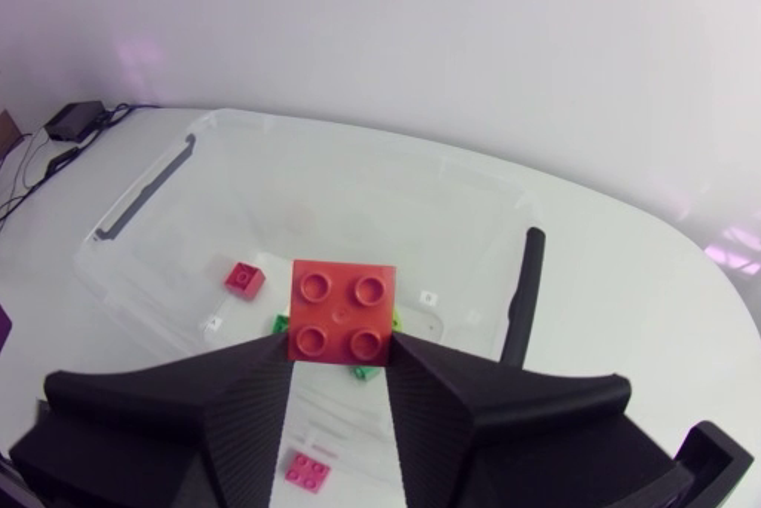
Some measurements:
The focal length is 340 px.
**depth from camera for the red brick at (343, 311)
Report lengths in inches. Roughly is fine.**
4 in

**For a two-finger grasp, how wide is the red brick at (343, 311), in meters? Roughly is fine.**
0.03 m

